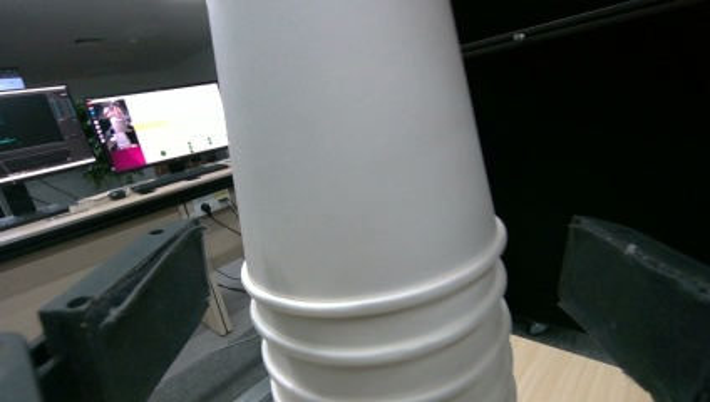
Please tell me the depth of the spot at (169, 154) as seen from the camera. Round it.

170 cm.

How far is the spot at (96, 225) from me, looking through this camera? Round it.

93 cm.

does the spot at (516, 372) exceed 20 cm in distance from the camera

Yep.

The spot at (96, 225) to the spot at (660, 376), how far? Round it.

112 cm.

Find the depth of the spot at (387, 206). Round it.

9 cm.

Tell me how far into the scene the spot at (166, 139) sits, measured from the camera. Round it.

168 cm.

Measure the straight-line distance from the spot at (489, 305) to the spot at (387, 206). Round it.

4 cm.

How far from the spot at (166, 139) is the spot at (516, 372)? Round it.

172 cm.

